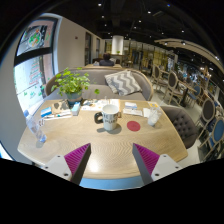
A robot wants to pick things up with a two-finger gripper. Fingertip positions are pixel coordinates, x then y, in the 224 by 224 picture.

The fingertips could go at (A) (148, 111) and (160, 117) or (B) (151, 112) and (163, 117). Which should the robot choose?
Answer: A

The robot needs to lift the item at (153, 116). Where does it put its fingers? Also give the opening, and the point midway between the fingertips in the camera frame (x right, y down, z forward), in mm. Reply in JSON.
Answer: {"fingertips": [[149, 110], [161, 116]], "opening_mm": 90, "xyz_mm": [276, 13, 520]}

